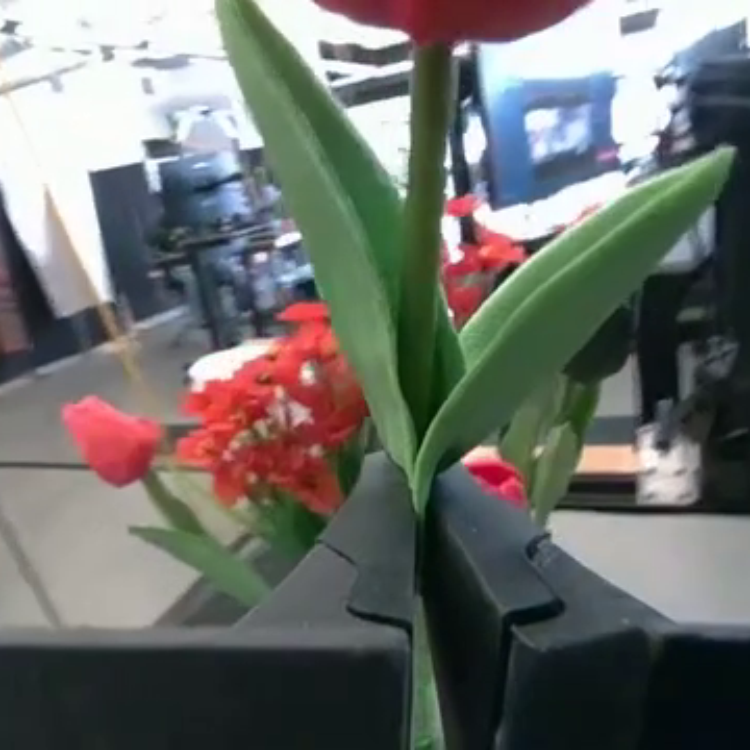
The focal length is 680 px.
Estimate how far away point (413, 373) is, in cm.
9.9
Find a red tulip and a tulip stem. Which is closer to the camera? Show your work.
Red tulip: pixel (119, 438), depth: about 30.9 cm
Tulip stem: pixel (434, 59), depth: about 8.4 cm
Depths: 8.4 < 30.9
Answer: tulip stem
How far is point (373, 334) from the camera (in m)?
0.098
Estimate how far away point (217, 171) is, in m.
3.941
